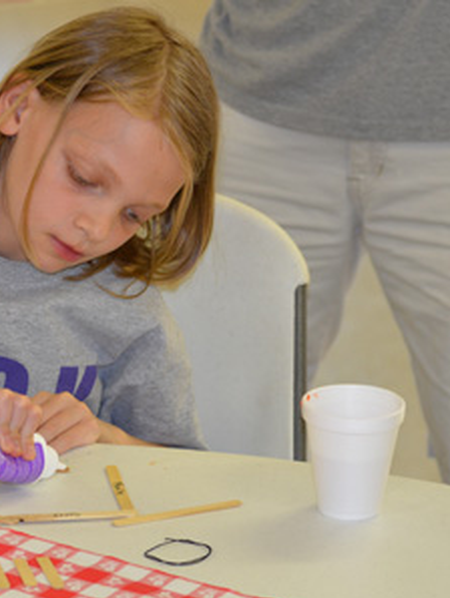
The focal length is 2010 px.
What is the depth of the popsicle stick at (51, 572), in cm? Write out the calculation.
Endpoints: (40, 556), (60, 589)
Real size: about 2.8 cm
Size in pixels = sqrt((60 - 40)^2 + (589 - 556)^2) = 39 px
Depth = focal length * real size / size in pixels = 2010 * 2.8 / 39 = 144.3 cm
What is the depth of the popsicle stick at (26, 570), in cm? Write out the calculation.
Endpoints: (17, 557), (33, 586)
Real size: about 2.5 cm
Size in pixels = sqrt((33 - 17)^2 + (586 - 557)^2) = 33 px
Depth = focal length * real size / size in pixels = 2010 * 2.5 / 33 = 152.3 cm
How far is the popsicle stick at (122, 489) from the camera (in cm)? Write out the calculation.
Endpoints: (110, 465), (129, 514)
Real size: about 4.3 cm
Size in pixels = sqrt((129 - 110)^2 + (514 - 465)^2) = 53 px
Depth = focal length * real size / size in pixels = 2010 * 4.3 / 53 = 163.1 cm
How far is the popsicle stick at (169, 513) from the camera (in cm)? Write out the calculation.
Endpoints: (112, 523), (242, 503)
Real size: about 10.6 cm
Size in pixels = sqrt((242 - 112)^2 + (523 - 503)^2) = 132 px
Depth = focal length * real size / size in pixels = 2010 * 10.6 / 132 = 161.4 cm
